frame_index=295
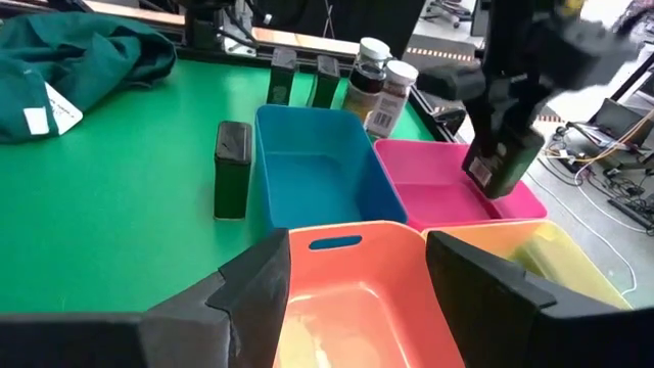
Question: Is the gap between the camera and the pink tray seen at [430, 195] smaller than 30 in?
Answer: Yep.

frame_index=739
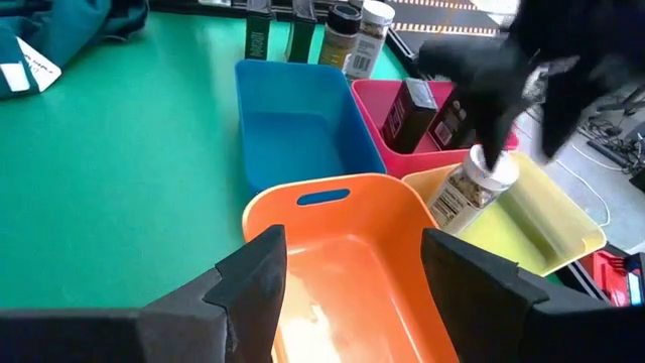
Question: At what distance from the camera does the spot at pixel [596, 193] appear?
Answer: 79.5 in.

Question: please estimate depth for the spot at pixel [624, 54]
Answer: 7.4 in.

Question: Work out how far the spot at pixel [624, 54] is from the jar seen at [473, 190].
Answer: 5.0 in.

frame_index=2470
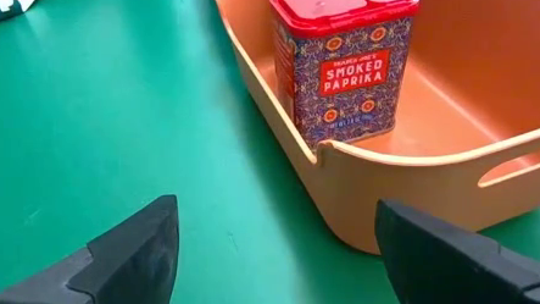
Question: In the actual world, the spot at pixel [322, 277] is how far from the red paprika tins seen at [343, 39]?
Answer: 4.4 in.

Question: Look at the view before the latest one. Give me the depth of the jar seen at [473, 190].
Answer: 10.9 in.

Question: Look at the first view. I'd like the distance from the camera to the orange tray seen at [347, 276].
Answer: 12.2 in.

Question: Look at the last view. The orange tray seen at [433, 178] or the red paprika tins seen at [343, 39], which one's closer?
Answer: The orange tray.

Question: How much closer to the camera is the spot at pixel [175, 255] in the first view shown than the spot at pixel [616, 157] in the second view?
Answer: 80.4 in.

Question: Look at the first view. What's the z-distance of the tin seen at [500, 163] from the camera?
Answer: 13.8 in.

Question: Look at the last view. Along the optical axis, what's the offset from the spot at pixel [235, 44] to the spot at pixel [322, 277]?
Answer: -1.6 in.

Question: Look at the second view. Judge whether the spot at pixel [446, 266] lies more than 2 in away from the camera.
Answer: Yep.

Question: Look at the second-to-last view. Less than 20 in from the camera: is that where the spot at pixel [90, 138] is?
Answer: Yep.

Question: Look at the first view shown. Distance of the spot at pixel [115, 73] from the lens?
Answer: 15.8 in.

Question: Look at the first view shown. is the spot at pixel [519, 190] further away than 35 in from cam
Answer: Nope.

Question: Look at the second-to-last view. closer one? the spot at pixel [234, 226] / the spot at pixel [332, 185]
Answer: The spot at pixel [332, 185].

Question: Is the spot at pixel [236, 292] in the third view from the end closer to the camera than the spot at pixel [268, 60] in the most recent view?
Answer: Yep.

